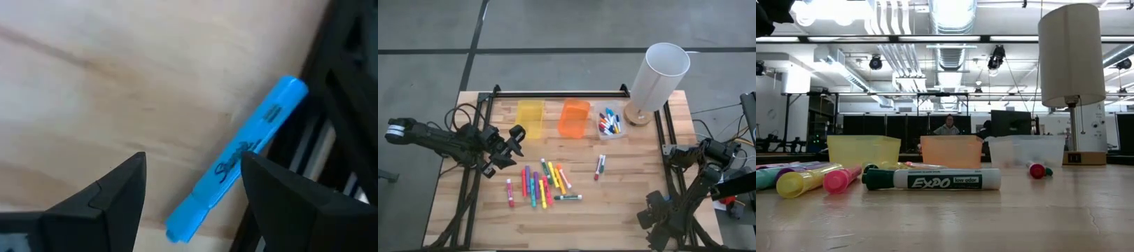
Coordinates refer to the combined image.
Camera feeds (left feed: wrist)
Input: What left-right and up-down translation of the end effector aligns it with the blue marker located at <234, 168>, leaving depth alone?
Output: right 0.9 inches, down 0.5 inches
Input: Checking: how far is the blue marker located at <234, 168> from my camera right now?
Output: 5.1 inches
